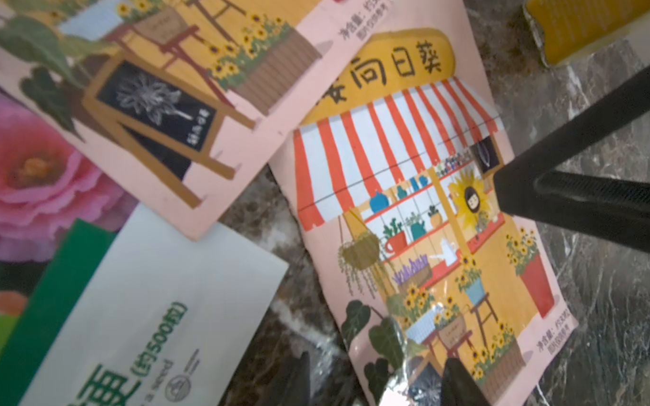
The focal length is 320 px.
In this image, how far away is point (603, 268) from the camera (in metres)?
0.165

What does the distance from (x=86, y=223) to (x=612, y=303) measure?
0.794 ft

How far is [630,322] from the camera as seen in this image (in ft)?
0.551

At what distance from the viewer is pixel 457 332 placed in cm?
12.0

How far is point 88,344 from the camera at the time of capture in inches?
3.42

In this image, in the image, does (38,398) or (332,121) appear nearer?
(38,398)

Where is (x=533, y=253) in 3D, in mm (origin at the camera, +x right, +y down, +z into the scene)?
(103, 23, 145)

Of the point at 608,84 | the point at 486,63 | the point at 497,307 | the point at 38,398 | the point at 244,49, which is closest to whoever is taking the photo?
the point at 38,398

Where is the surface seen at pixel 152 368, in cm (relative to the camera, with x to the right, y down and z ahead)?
(-4.3, 3.9, 9.0)

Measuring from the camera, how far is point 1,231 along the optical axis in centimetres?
8.5

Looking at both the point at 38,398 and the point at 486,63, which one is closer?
the point at 38,398

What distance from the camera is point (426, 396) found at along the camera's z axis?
4.37 inches

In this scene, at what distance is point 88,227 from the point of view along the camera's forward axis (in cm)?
9.1

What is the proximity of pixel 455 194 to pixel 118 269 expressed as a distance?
4.53 inches

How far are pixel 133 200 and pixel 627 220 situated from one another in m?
0.142

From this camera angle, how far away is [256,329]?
100mm

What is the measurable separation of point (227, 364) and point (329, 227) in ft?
0.153

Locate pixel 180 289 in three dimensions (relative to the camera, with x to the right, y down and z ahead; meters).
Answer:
(-0.038, 0.022, 0.095)

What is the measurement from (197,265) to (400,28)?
0.375 feet

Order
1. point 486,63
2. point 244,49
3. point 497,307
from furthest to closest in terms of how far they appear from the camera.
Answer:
point 486,63 → point 497,307 → point 244,49

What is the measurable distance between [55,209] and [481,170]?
14.7 cm

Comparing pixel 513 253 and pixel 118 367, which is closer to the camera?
pixel 118 367

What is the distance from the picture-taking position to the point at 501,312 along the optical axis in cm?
13.0
